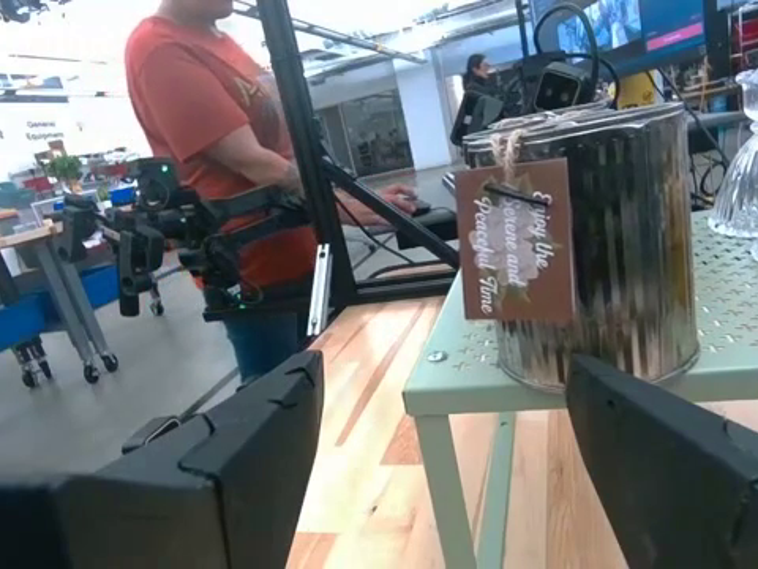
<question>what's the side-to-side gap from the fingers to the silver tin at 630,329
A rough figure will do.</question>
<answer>7 centimeters to the right.</answer>
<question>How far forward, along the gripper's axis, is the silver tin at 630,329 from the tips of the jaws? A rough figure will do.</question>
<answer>6 centimeters.</answer>
